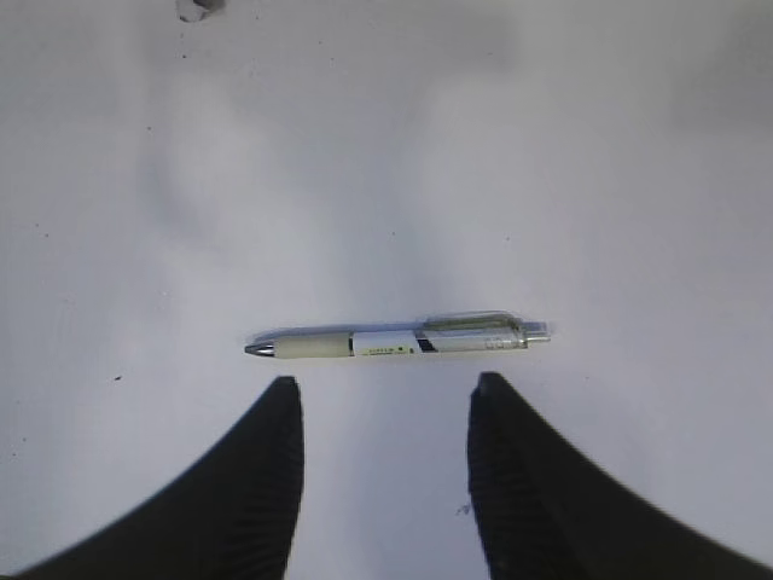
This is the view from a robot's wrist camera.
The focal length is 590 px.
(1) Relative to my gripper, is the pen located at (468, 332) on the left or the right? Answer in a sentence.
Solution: The lateral correction needed for the pen located at (468, 332) is to the right.
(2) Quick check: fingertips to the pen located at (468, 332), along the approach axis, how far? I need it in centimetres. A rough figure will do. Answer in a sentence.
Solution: Looking down the gripper's axis, the fingertips are behind the pen located at (468, 332) by 14 centimetres.
